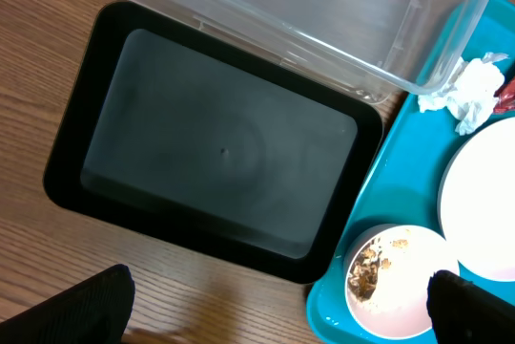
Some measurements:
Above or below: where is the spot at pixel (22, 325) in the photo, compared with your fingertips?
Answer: below
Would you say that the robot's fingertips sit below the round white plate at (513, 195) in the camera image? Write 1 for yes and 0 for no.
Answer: 1
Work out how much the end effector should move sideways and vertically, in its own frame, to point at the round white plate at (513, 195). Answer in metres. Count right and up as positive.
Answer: +0.269, -0.108
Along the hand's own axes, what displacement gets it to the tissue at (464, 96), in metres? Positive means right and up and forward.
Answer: +0.186, +0.005, +0.246
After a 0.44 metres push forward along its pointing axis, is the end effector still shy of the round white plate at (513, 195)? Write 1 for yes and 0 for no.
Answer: 0
